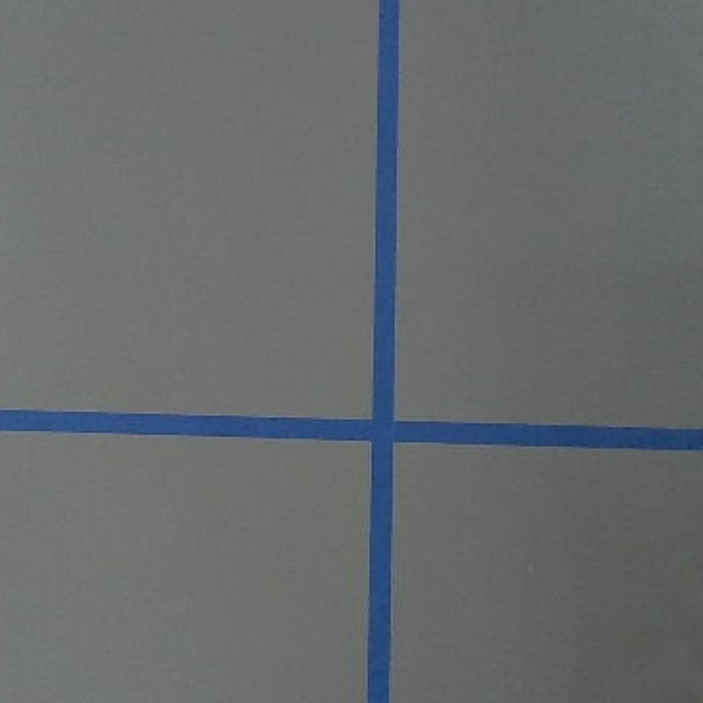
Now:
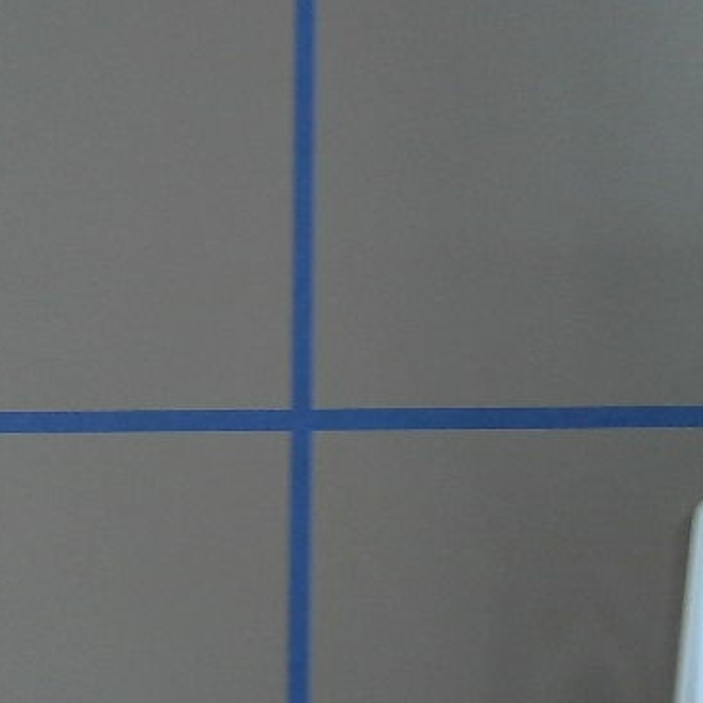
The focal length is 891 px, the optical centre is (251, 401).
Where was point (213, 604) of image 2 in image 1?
[289, 613]
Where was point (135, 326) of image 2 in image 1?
[217, 332]
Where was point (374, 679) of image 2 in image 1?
[451, 695]
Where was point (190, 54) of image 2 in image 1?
[279, 61]
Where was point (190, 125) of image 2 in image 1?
[278, 132]
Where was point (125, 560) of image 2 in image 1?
[202, 565]
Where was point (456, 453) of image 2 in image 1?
[541, 469]
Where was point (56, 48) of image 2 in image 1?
[146, 54]
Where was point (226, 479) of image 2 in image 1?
[306, 488]
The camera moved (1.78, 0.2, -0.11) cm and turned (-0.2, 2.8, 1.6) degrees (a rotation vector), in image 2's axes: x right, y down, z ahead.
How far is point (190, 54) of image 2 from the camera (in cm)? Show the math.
In image 1: (279, 61)
Lens distortion: small
Without the rotation = (279, 61) rotated by (0.2, -2.8, -1.6) degrees = (226, 57)
Disparity in x = 226 - 190 = 36 px
Pixels from centre = 226 - 251 = -25 px
Depth = (focal length * move right - pixels from centre * move ahead) / disparity = (891 * 1.78 - (-25) * (-0.11)) / 36 = (1585.98 - 2.75) / 36 = 1583.23 / 36 = 44.0 cm
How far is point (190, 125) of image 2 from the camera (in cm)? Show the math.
In image 1: (278, 132)
Lens distortion: small
Without the rotation = (278, 132) rotated by (0.2, -2.8, -1.6) degrees = (227, 129)
Disparity in x = 227 - 190 = 37 px
Pixels from centre = 227 - 251 = -24 px
Depth = (focal length * move right - pixels from centre * move ahead) / disparity = (891 * 1.78 - (-24) * (-0.11)) / 37 = (1585.98 - 2.64) / 37 = 1583.34 / 37 = 42.8 cm
